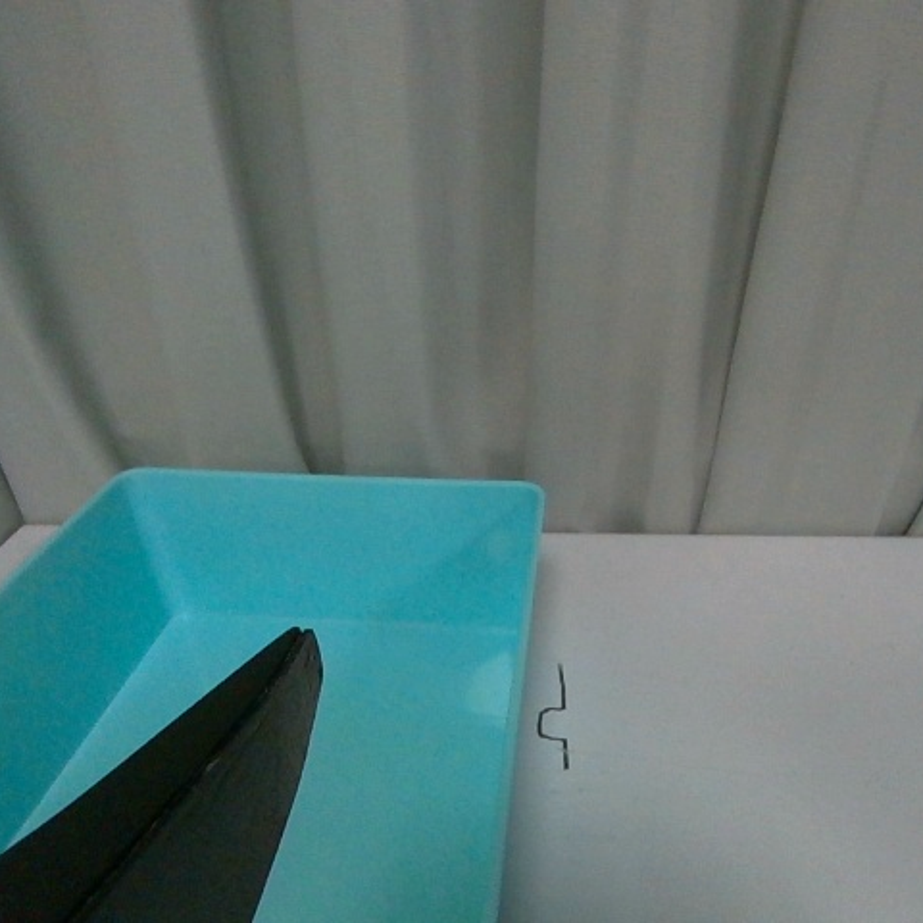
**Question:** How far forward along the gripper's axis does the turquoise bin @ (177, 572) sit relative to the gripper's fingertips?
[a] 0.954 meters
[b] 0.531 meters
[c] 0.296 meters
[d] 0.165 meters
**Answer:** [c] 0.296 meters

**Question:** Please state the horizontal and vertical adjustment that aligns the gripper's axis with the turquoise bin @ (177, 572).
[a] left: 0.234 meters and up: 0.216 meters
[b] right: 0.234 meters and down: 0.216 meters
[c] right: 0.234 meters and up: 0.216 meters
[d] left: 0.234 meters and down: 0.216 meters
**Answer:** [d] left: 0.234 meters and down: 0.216 meters

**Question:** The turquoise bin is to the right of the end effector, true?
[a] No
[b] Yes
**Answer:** [a] No

